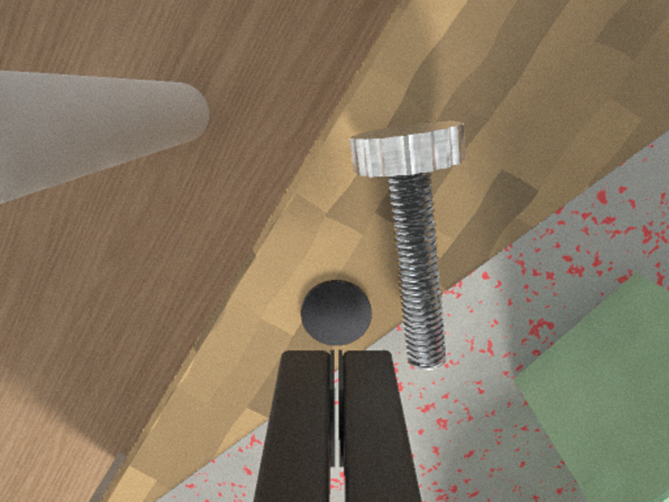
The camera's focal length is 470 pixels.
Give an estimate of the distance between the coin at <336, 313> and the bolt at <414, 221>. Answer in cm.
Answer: 4.4
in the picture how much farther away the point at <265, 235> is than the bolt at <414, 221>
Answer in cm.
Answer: 2.2
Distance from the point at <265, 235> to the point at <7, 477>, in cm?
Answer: 116.1
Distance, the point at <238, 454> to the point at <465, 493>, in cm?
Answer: 8.6
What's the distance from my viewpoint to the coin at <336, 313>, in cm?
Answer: 15.0
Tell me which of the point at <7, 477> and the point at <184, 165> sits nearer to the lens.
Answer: point at <184, 165>
